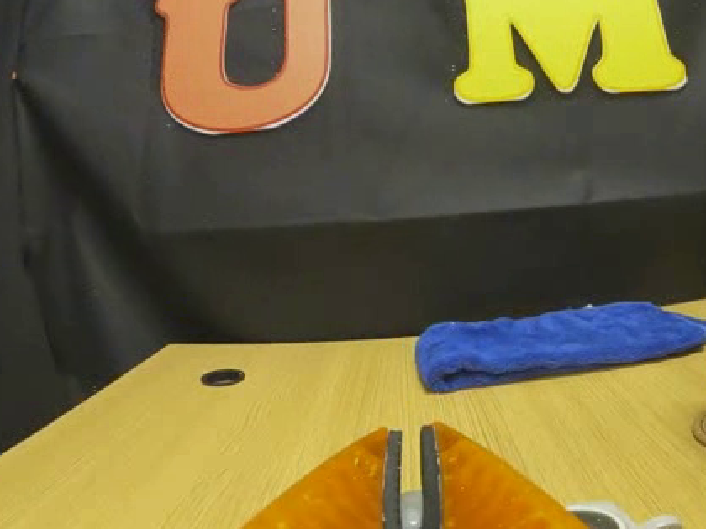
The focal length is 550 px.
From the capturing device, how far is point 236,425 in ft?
1.521

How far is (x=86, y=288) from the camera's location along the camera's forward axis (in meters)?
0.793

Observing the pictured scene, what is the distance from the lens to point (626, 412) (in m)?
0.390

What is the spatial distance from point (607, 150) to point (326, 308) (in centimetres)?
45.2

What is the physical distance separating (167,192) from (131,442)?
448mm

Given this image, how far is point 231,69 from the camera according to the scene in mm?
720

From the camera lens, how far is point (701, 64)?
1.879 ft

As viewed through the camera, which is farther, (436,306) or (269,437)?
(436,306)

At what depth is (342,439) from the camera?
425 millimetres

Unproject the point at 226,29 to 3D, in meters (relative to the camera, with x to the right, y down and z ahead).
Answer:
(-0.202, -0.397, 0.717)

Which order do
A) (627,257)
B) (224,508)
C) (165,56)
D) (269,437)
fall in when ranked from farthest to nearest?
(165,56)
(627,257)
(269,437)
(224,508)

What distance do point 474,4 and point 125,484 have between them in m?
0.748

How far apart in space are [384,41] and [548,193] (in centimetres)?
33.0

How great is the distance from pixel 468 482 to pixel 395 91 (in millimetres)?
649

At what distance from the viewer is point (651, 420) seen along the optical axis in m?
0.366

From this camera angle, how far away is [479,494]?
11.2cm

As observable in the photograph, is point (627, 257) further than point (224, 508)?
Yes

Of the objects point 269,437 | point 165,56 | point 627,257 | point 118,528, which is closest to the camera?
point 118,528

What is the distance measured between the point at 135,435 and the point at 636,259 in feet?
2.107

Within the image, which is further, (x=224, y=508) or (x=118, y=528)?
(x=224, y=508)

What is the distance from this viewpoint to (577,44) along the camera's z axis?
616 mm

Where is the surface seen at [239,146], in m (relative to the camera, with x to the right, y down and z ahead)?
(-0.163, -0.185, 0.723)

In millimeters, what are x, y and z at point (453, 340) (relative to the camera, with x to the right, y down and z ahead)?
(109, 97, 578)
